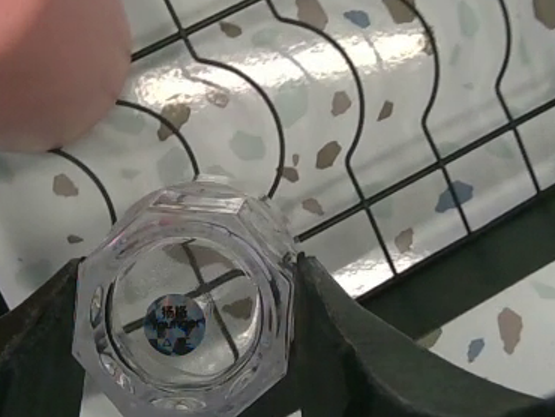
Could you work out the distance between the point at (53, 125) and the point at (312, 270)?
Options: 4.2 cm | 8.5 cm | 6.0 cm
8.5 cm
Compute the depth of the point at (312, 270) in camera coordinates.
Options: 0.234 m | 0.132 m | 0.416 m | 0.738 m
0.132 m
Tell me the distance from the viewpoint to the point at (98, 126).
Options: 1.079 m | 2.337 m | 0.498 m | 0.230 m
0.230 m
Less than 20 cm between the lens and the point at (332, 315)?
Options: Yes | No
Yes
